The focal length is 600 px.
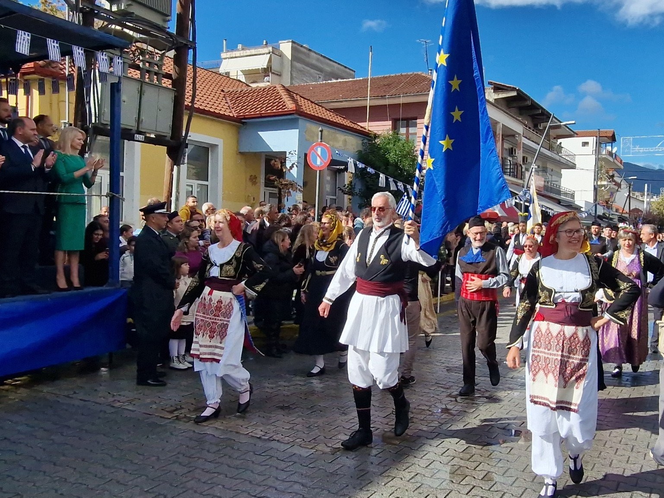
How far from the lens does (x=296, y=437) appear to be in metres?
5.04

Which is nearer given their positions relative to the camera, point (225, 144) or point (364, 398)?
point (364, 398)

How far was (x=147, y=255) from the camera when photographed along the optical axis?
6.56 m

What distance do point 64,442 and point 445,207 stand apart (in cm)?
353

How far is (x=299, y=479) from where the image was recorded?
4211 mm

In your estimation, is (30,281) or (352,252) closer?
(352,252)

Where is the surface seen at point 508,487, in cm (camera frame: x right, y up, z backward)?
(122, -164, -410)

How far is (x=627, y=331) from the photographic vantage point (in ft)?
22.3

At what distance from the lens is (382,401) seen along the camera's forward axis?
6156mm

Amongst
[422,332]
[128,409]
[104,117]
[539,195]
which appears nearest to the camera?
[128,409]

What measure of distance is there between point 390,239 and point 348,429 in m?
1.73

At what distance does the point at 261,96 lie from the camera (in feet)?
69.0

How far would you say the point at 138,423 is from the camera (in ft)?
17.7

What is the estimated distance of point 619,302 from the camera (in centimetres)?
423

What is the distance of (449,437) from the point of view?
16.7 ft

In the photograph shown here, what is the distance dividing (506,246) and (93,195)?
11.4 metres

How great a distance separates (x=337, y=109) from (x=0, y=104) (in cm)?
2317

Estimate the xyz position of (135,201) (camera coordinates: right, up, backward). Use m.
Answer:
(-5.01, 1.22, -15.79)

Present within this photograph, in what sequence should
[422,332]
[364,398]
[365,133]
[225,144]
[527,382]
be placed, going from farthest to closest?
[365,133]
[225,144]
[422,332]
[364,398]
[527,382]

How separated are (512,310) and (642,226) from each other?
17.4 ft

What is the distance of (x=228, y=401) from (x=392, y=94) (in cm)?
2290

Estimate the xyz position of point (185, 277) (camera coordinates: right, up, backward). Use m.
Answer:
(-1.82, -0.35, -7.60)

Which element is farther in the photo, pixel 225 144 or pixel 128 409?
pixel 225 144
